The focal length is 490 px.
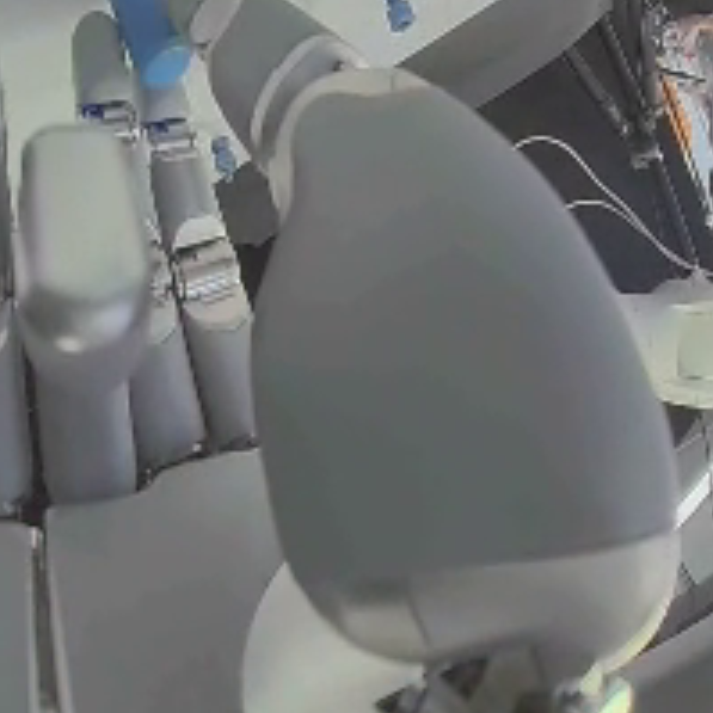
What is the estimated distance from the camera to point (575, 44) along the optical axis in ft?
2.314

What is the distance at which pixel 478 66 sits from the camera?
1.548 ft

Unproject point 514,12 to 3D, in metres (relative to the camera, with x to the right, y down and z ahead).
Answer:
(0.148, -0.232, 0.367)

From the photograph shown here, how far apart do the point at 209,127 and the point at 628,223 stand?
722 millimetres

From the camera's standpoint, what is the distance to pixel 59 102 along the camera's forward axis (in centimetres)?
16.8

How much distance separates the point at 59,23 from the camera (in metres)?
0.127

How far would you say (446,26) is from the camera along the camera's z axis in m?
0.312

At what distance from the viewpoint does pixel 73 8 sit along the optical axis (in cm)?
12.6

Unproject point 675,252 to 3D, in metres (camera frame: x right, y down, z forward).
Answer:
(0.535, -0.101, 0.717)

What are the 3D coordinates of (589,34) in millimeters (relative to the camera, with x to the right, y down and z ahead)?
(429, -420, 714)

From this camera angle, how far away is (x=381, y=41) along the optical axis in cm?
27.0

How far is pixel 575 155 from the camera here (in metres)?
0.711

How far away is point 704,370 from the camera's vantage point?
45.7 centimetres
